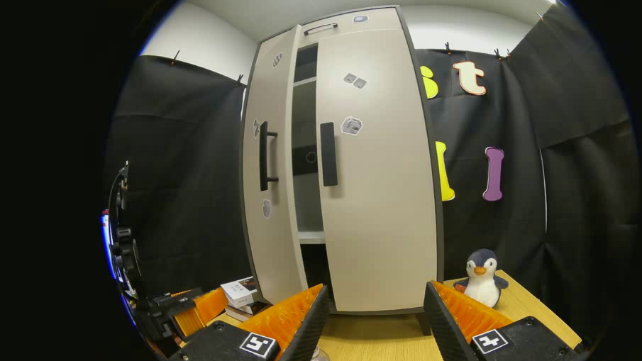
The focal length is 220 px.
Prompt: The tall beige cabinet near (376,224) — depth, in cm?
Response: 40.2 centimeters

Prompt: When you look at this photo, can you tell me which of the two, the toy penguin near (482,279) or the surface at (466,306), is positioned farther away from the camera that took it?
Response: the toy penguin near (482,279)

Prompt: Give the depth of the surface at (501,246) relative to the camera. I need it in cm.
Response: 68.7 centimeters

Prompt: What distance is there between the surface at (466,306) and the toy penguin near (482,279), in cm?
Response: 46.3 centimeters

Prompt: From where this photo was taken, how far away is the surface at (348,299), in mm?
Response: 414 millimeters

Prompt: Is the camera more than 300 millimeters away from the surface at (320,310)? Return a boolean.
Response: false

